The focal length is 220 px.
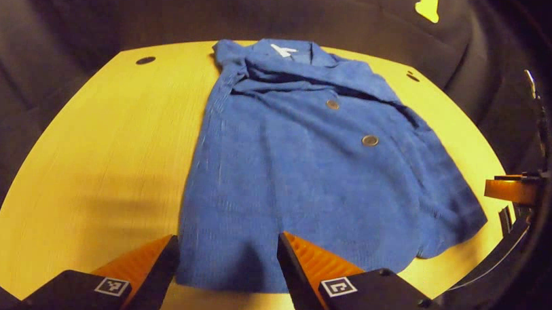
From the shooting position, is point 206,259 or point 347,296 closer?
point 347,296

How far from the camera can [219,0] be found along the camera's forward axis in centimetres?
40.6

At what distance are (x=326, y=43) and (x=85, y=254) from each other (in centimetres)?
73.8

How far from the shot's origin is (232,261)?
6.33 inches

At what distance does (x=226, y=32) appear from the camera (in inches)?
19.73

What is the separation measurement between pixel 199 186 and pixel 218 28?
51.6 centimetres

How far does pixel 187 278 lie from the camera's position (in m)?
0.141

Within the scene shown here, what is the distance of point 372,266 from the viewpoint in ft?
0.567

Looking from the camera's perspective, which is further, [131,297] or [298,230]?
[298,230]

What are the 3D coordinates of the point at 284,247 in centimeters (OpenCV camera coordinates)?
(0.8, 6.7, 12.9)

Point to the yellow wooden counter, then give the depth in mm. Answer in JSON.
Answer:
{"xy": [98, 171], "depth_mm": 196}

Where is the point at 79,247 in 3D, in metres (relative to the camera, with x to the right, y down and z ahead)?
(-0.191, 0.108, 0.131)

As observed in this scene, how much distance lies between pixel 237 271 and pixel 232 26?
24.05 inches

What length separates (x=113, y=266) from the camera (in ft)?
0.248

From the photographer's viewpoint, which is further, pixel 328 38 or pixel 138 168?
pixel 328 38

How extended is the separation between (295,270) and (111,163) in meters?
0.244

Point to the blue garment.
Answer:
(309, 165)

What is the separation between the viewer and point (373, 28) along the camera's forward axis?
1.598 ft

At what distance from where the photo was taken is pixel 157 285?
84mm
